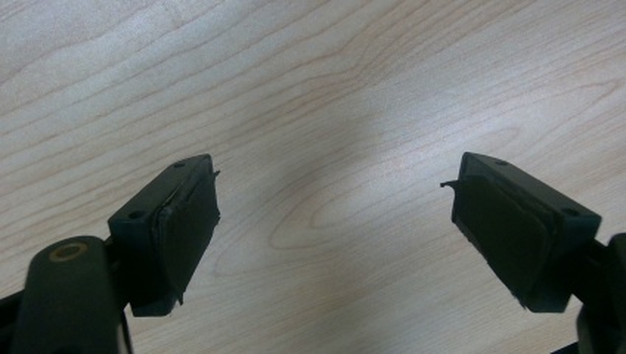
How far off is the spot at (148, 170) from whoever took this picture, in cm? 14 centimetres
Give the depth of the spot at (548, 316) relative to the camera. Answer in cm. 17 centimetres
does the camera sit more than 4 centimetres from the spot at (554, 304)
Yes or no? yes
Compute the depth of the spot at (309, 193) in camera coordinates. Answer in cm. 15 centimetres
